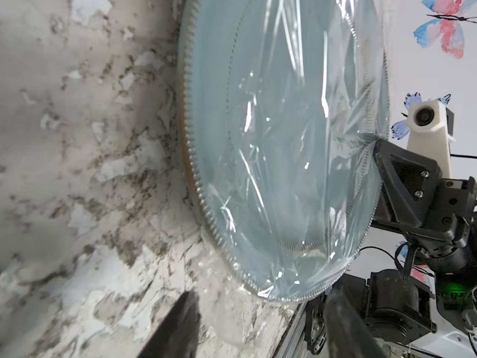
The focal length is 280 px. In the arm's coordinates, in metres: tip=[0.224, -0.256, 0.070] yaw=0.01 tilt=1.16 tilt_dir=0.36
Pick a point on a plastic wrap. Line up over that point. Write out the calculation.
Plastic wrap: pixel (299, 208)
Spot straight below the gripper: (139, 263)
Gap right in the image ≈ 0.094 m
Gap up in the image ≈ -0.003 m
Image right, in the arm's axes = (cos(yaw), sin(yaw)) = (cos(0.01), sin(0.01)) = (1.000, 0.010)
Image up, in the arm's axes = (-sin(yaw), cos(yaw)) = (-0.010, 1.000)
Move = gap right · image right + gap up · image up = 0.094 · (1.000, 0.010) + (-0.003) · (-0.010, 1.000) = (0.094, -0.002) m
New position = tip + move = (0.224, -0.256) + (0.094, -0.002) = (0.318, -0.258) m
Length of the move = √(0.094² + (-0.002)²) = 0.094 m
Already lined up (within 0.02 m)? 0.094 ≥ 0.02, so no
